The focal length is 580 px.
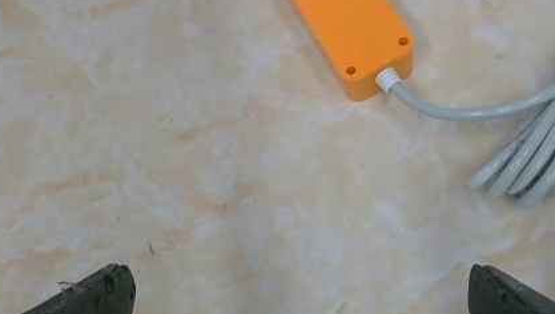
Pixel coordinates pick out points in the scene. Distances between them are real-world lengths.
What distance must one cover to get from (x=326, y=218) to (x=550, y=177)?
5.15 inches

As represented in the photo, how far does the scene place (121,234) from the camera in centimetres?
38.7

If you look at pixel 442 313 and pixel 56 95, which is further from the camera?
pixel 56 95

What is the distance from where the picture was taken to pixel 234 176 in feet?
1.254

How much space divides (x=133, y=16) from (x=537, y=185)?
0.315m

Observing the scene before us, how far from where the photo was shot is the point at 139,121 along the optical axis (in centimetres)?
41.6

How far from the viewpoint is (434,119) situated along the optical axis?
32.9 centimetres

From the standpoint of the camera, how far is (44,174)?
1.379ft

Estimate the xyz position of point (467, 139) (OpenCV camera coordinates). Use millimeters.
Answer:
(118, -11, 352)

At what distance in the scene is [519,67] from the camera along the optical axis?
14.22 inches

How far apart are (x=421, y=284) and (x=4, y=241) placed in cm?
28.8

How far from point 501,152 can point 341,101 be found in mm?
112

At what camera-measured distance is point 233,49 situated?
1.373ft

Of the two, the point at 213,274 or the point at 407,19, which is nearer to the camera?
the point at 213,274

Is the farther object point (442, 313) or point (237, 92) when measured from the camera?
point (237, 92)

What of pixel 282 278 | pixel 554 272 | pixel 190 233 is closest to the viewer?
pixel 554 272

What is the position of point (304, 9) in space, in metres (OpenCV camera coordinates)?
(0.018, -0.094, 0.379)

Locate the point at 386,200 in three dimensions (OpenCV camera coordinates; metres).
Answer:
(0.067, 0.027, 0.350)

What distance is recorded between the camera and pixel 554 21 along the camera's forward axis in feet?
1.203

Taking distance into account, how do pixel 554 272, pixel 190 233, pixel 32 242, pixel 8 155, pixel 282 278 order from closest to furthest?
pixel 554 272, pixel 282 278, pixel 190 233, pixel 32 242, pixel 8 155

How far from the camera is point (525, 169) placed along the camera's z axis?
0.299 meters

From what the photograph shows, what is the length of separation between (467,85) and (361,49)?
7.2 centimetres

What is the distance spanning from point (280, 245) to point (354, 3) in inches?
6.30
